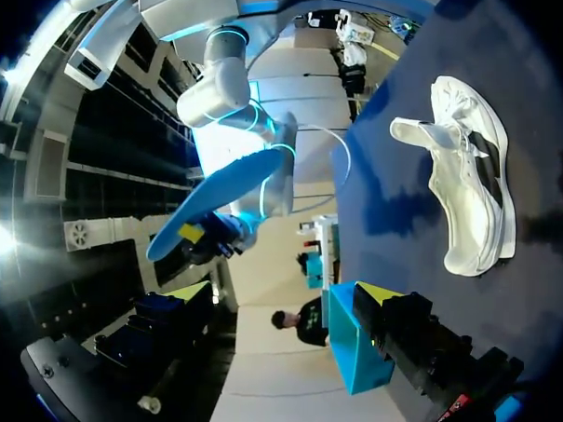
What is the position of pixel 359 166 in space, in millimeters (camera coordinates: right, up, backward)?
(299, 171, -700)

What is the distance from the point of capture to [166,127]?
3.967m

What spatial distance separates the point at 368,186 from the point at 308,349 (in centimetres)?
248.4

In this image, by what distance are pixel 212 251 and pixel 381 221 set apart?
49.5 cm

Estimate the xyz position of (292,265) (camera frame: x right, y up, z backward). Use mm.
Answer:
(149, -738, -2575)

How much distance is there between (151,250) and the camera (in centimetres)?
24.9

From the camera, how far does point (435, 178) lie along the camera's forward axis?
0.188 metres

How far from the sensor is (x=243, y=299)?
107.73 inches

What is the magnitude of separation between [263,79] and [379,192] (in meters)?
2.324

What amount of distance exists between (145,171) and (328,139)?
3.685 metres

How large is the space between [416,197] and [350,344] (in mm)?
702

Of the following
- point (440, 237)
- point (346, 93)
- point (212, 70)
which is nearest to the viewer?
point (440, 237)

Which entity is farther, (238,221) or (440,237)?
(238,221)

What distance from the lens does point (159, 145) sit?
381.9 centimetres

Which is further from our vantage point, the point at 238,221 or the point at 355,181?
the point at 355,181

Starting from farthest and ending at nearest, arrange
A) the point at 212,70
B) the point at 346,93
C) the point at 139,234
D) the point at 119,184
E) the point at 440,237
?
the point at 139,234 → the point at 119,184 → the point at 346,93 → the point at 212,70 → the point at 440,237

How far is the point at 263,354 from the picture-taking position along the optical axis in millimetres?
2148

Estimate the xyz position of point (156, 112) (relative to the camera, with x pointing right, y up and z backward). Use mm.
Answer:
(-2989, 2351, -3579)

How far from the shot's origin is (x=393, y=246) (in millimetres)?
494

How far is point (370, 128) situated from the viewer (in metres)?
0.554

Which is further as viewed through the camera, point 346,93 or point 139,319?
point 346,93

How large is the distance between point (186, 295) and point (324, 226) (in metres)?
1.888

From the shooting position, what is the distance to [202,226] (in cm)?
29.9
